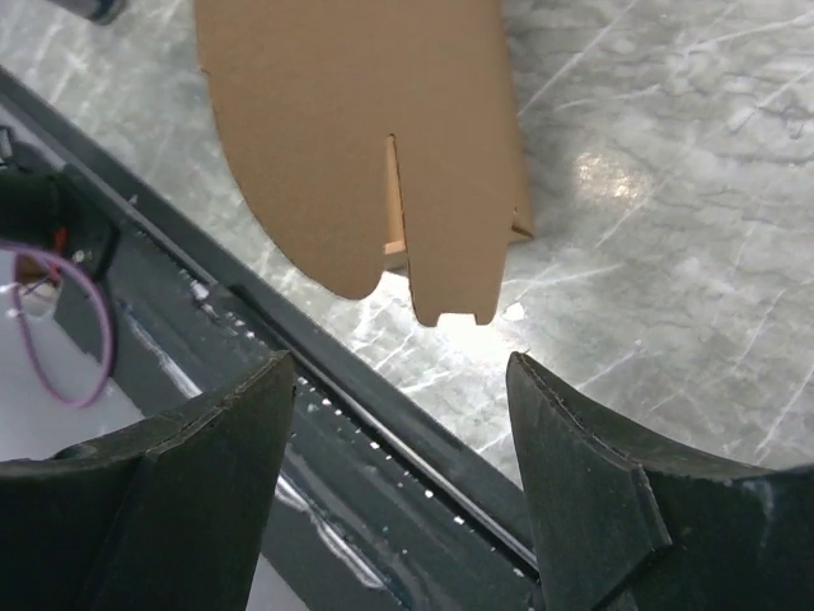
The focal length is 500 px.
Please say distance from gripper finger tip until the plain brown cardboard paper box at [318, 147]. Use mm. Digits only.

71

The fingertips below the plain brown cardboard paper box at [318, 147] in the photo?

yes

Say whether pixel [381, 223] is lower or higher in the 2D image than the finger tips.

higher

